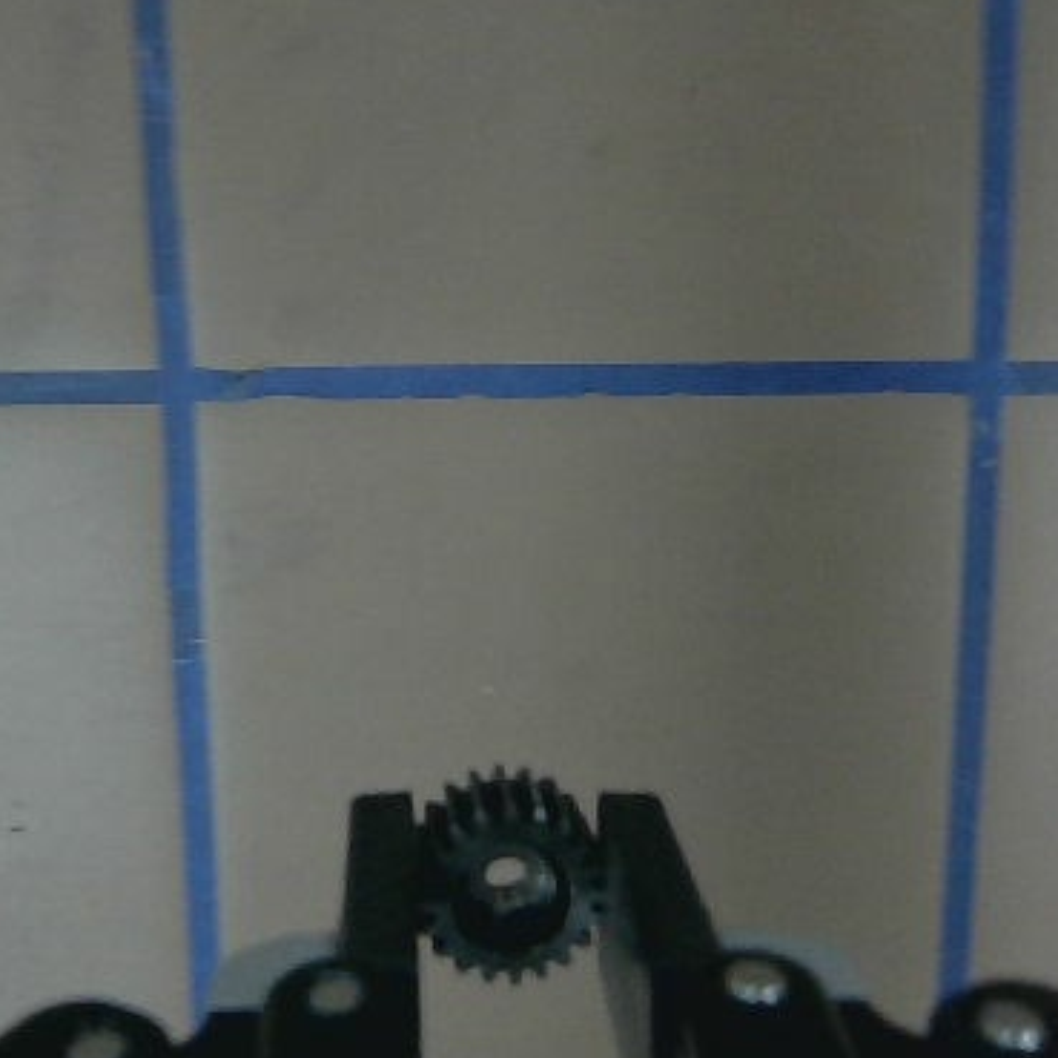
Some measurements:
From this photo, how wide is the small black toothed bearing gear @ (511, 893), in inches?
About 0.7 in.

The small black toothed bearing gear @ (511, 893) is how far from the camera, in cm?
About 14.2 cm.

